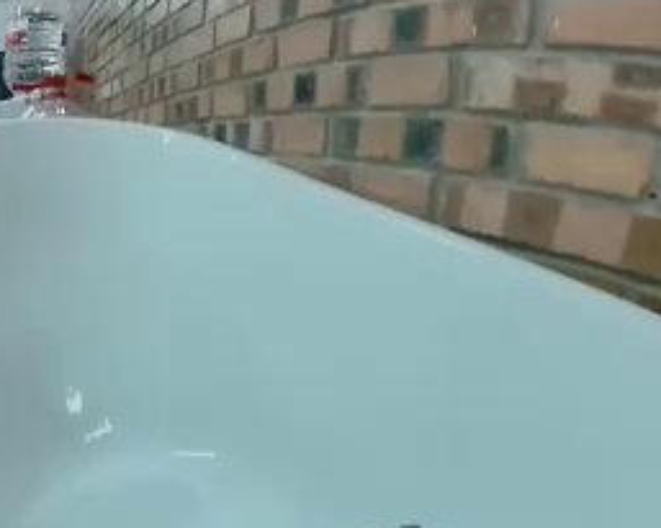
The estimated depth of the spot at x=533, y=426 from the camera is 0.258 meters.
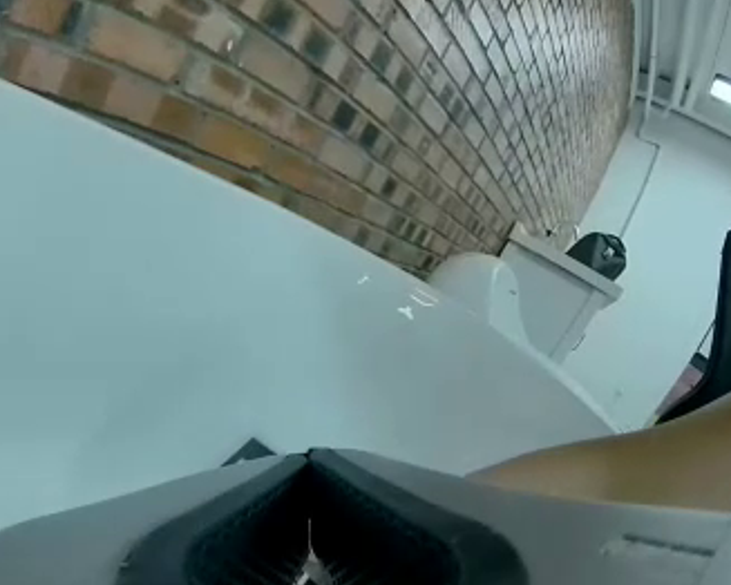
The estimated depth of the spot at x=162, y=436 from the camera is 0.399 meters.
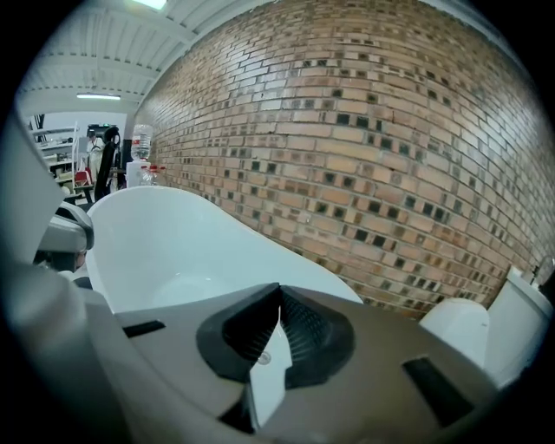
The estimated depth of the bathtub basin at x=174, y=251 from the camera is 0.686 meters.
